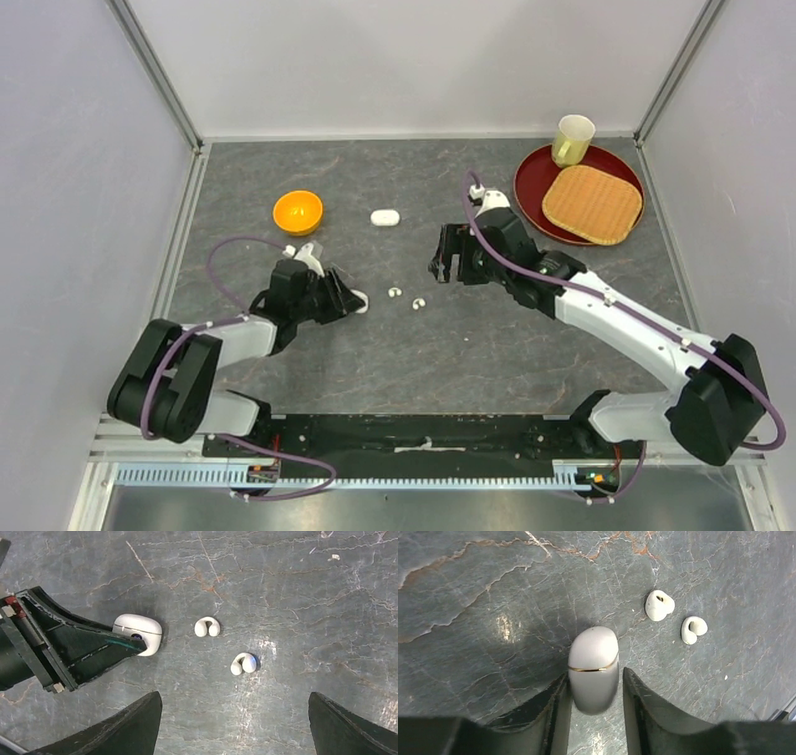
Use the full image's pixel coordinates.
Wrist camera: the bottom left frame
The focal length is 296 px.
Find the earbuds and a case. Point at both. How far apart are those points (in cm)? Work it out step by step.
Earbuds: at (207, 627), depth ≈ 32.7 cm
Case: at (139, 631), depth ≈ 33.6 cm
Gap in the image plane ≈ 7.9 cm
Depth gap = 33.6 - 32.7 = 0.9 cm
Distance = sqrt(gap in the image plane^2 + depth gap^2) = sqrt(7.9^2 + 0.9^2) = 8.0 cm
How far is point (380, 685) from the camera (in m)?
0.266
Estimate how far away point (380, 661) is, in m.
0.266
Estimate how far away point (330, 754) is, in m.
0.114
